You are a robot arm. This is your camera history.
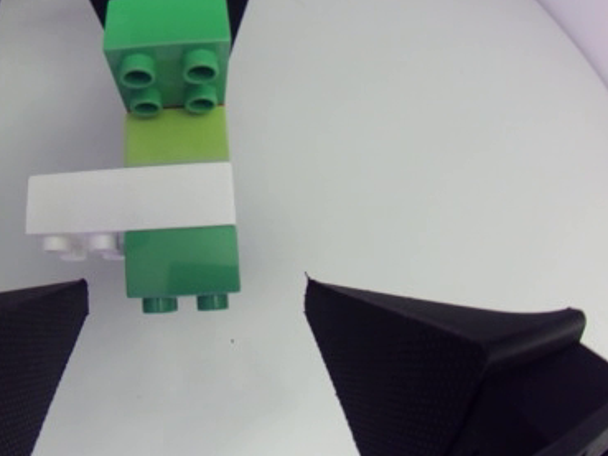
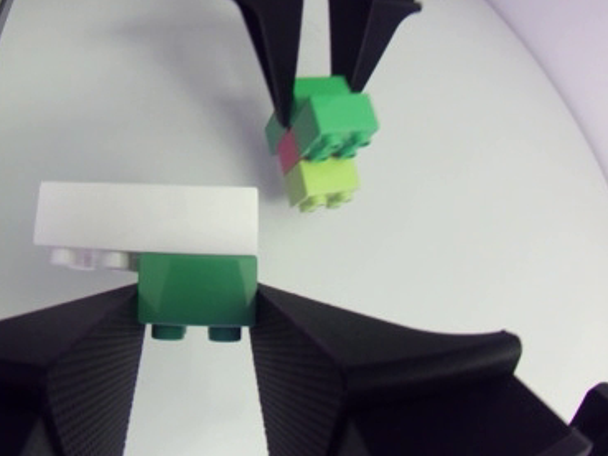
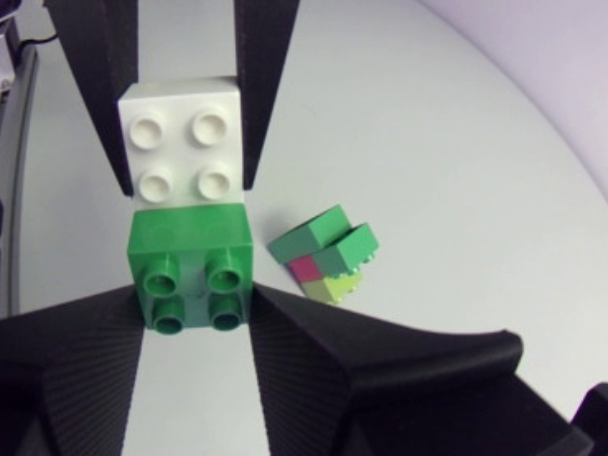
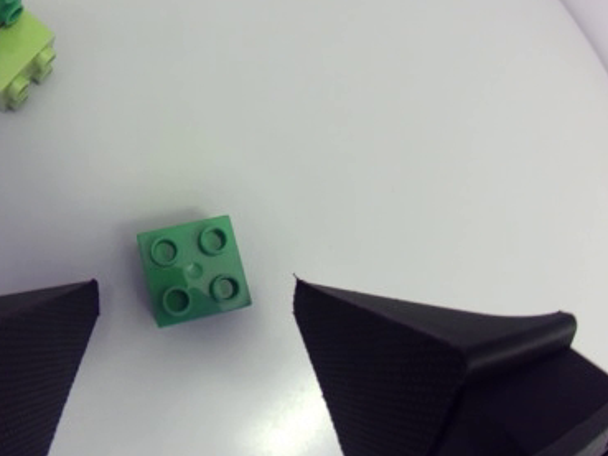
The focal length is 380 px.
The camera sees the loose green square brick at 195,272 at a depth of 115 millimeters.
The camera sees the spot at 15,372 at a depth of 56 millimeters.
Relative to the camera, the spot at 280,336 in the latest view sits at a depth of 142 millimeters.
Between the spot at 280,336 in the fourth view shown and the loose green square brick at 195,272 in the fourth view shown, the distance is 47 millimeters.
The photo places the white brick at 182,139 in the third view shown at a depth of 89 millimeters.
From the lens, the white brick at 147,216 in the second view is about 97 millimeters away.
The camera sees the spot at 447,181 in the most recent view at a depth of 191 millimeters.
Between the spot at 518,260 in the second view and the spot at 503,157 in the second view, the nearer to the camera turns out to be the spot at 518,260 in the second view.
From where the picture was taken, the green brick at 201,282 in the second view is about 98 millimeters away.
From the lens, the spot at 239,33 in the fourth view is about 162 millimeters away.
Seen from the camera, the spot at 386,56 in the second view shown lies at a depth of 375 millimeters.
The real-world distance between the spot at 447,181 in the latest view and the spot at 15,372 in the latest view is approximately 198 millimeters.
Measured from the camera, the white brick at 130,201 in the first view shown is 94 millimeters away.
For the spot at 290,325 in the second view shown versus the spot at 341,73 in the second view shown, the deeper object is the spot at 341,73 in the second view shown.
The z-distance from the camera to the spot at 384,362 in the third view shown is 48 millimeters.
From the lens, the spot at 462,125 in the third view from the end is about 370 millimeters away.
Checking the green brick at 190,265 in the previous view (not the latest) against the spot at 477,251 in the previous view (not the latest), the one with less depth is the green brick at 190,265 in the previous view (not the latest).
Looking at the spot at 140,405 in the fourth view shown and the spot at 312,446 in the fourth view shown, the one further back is the spot at 312,446 in the fourth view shown.
